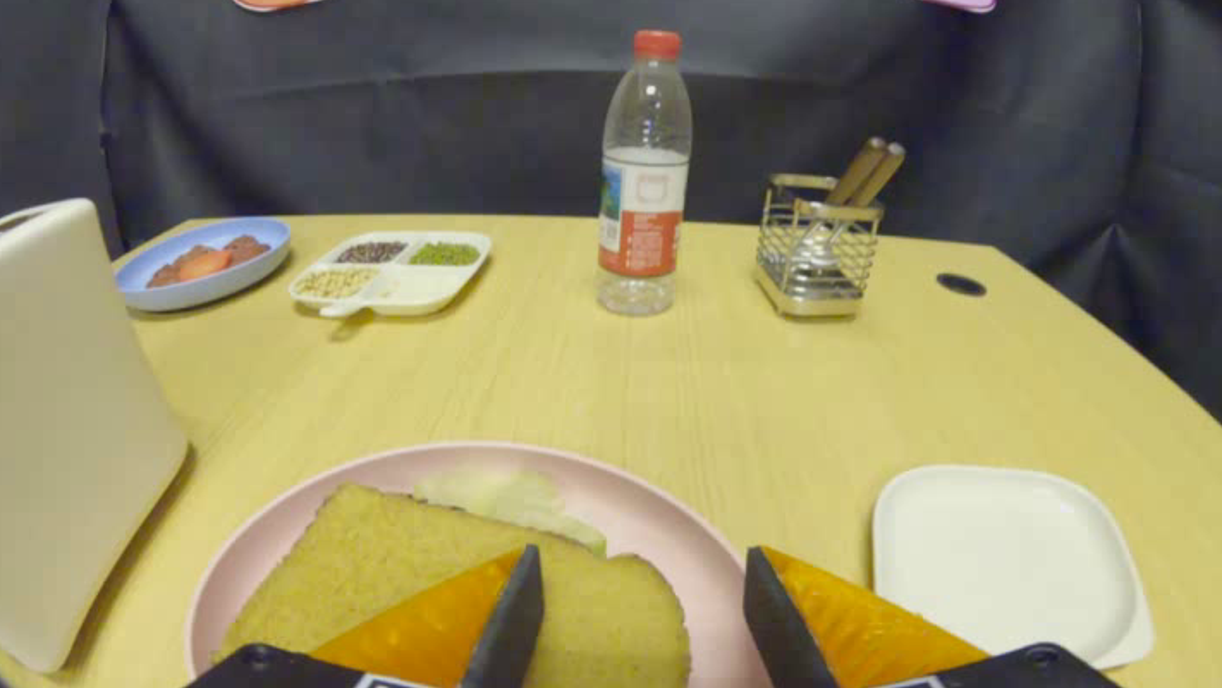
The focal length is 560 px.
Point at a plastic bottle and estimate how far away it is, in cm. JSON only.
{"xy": [652, 110], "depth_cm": 35.0}
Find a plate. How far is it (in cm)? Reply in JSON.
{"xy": [1002, 552], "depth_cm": 21.3}
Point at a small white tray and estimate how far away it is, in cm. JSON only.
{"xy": [415, 286], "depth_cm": 41.1}
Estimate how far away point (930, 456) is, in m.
0.294
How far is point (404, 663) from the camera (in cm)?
7.5
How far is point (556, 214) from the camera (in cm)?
73.6
